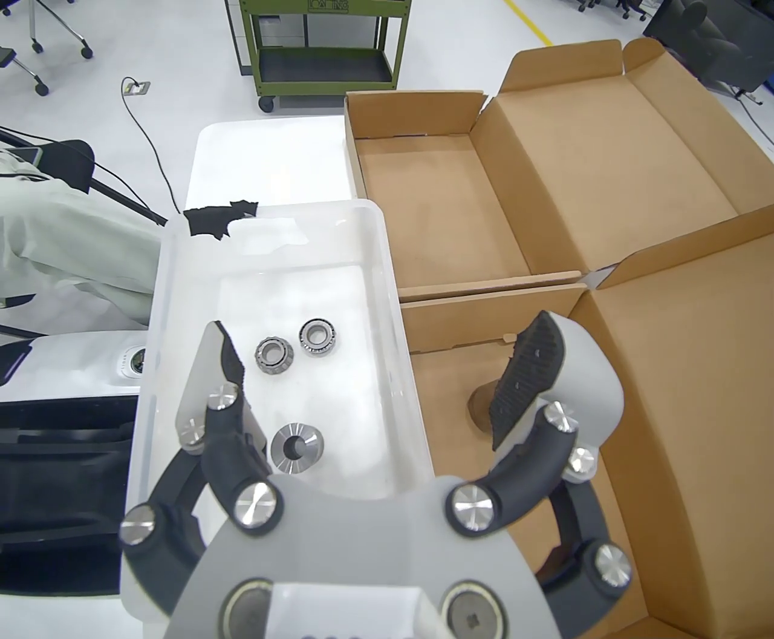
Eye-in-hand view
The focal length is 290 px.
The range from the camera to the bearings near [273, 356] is 12 in.
